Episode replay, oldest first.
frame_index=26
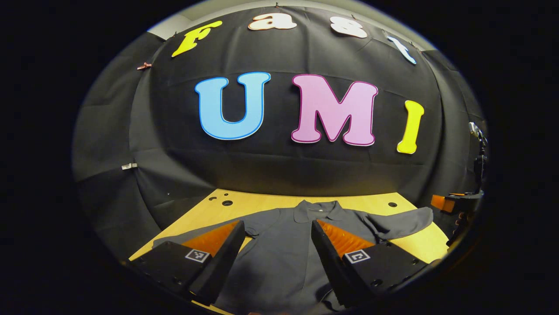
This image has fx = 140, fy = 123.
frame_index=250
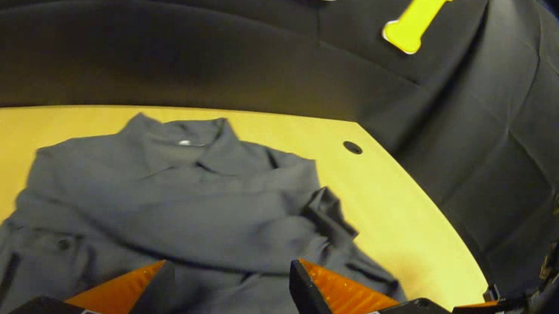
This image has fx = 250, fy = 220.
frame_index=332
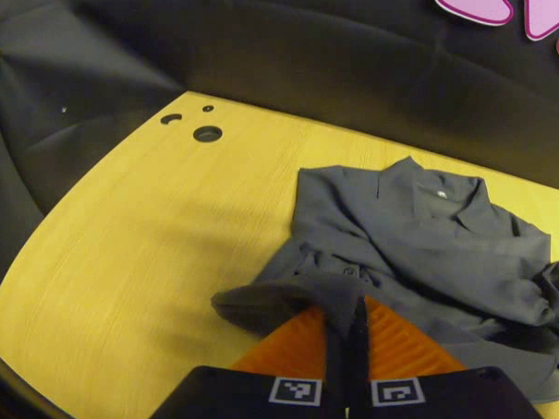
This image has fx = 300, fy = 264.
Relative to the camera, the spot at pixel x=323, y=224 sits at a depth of 15.6 inches.
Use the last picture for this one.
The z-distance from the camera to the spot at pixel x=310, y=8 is 12.6 inches.
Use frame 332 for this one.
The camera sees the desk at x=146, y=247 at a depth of 14.5 inches.
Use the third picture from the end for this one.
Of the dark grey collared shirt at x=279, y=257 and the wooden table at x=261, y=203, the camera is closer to the dark grey collared shirt.
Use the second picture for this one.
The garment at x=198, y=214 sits 11.1 inches from the camera.
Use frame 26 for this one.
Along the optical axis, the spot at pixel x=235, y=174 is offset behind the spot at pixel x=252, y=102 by 6.4 inches.
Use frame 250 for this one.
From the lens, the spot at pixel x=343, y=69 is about 19.3 inches away.
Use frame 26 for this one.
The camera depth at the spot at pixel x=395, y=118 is 16.8 inches.
